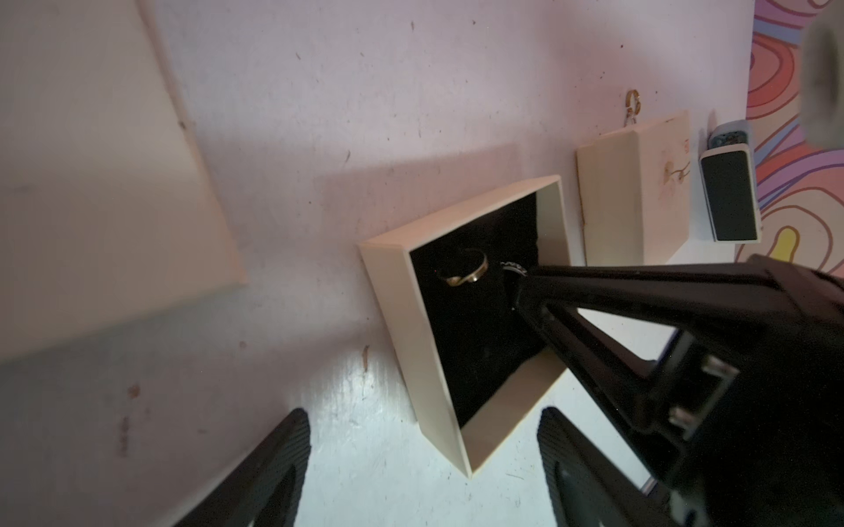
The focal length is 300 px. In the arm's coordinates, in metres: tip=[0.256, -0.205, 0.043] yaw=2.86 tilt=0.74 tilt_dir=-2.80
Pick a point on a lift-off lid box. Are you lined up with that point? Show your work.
Lift-off lid box: at (396, 293)
Going straight down, the gripper lands at: (377, 387)
Error right in the picture ≈ -0.001 m
Error up in the picture ≈ 0.039 m
Picture right, in the arm's axes = (cos(yaw), sin(yaw)) = (cos(2.86), sin(2.86)) = (-0.961, 0.278)
Picture up, in the arm's axes = (-sin(yaw), cos(yaw)) = (-0.278, -0.961)
Move = error right × picture right + error up × picture up = -0.001 × (-0.961, 0.278) + 0.039 × (-0.278, -0.961) = (-0.010, -0.038) m
Target = tip + move = (0.256, -0.205) + (-0.010, -0.038) = (0.246, -0.243) m
Distance to move = √((-0.010)² + (-0.038)²) = 0.039 m
Lined up (within 0.02 m)? 0.039 ≥ 0.02, so no
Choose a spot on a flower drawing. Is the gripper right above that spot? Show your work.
Flower drawing: at (671, 172)
Going straight down, the gripper lands at: (377, 387)
Error right in the picture ≈ 0.189 m
Error up in the picture ≈ 0.096 m
Picture right, in the arm's axes = (cos(yaw), sin(yaw)) = (cos(2.86), sin(2.86)) = (-0.961, 0.278)
Picture up, in the arm's axes = (-sin(yaw), cos(yaw)) = (-0.278, -0.961)
Move = error right × picture right + error up × picture up = 0.189 × (-0.961, 0.278) + 0.096 × (-0.278, -0.961) = (-0.208, -0.040) m
Target = tip + move = (0.256, -0.205) + (-0.208, -0.040) = (0.048, -0.245) m
Distance to move = √((-0.208)² + (-0.040)²) = 0.212 m
Lined up (within 0.02 m)? 0.212 ≥ 0.02, so no
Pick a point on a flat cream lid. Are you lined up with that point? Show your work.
Flat cream lid: at (91, 183)
Going straight down, the gripper lands at: (377, 387)
Error right in the picture ≈ -0.071 m
Error up in the picture ≈ 0.067 m
Picture right, in the arm's axes = (cos(yaw), sin(yaw)) = (cos(2.86), sin(2.86)) = (-0.961, 0.278)
Picture up, in the arm's axes = (-sin(yaw), cos(yaw)) = (-0.278, -0.961)
Move = error right × picture right + error up × picture up = -0.071 × (-0.961, 0.278) + 0.067 × (-0.278, -0.961) = (0.050, -0.084) m
Target = tip + move = (0.256, -0.205) + (0.050, -0.084) = (0.306, -0.289) m
Distance to move = √(0.050² + (-0.084)²) = 0.098 m
Lined up (within 0.02 m)? 0.098 ≥ 0.02, so no
